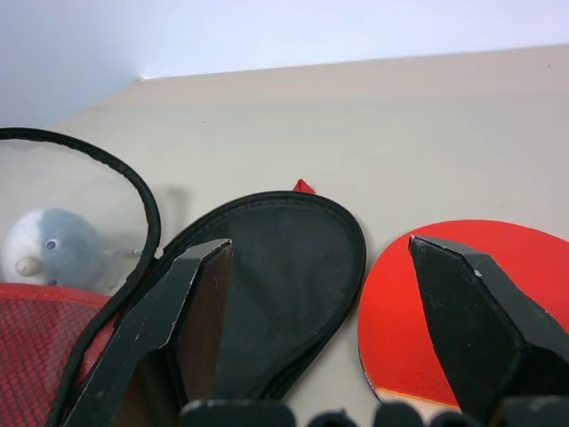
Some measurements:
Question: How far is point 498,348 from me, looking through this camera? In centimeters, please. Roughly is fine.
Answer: Estimated at 6 centimeters.

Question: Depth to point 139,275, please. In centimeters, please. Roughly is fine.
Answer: It's roughly 27 centimeters from the lens.

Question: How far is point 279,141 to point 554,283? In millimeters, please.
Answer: ~304 millimeters

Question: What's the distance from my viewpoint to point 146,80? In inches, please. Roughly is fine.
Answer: Point 146,80 sits about 33 inches away.

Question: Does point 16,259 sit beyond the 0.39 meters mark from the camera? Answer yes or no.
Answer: No

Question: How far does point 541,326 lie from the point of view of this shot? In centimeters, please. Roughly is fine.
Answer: 6 centimeters, roughly.

